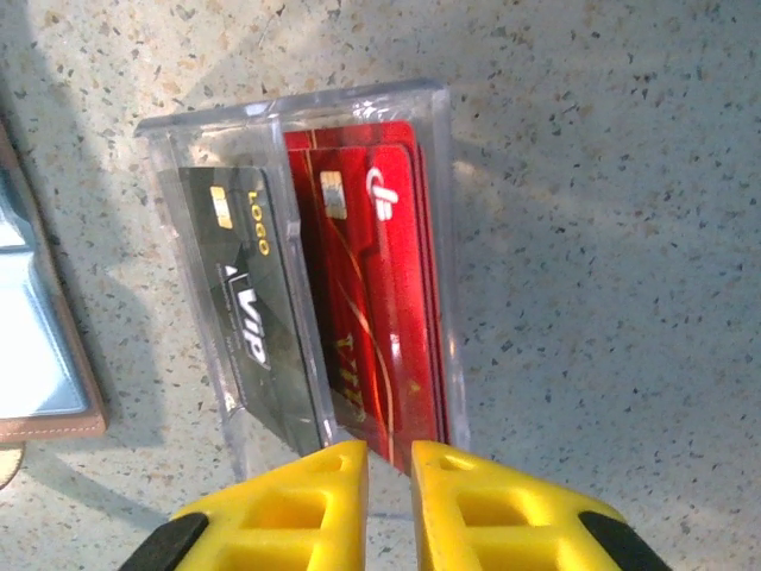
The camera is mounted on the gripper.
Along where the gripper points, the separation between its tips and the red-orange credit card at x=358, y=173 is 3.1 cm.
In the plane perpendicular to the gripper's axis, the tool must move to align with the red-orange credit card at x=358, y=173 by 0.7 cm to the left and 5.1 cm up.
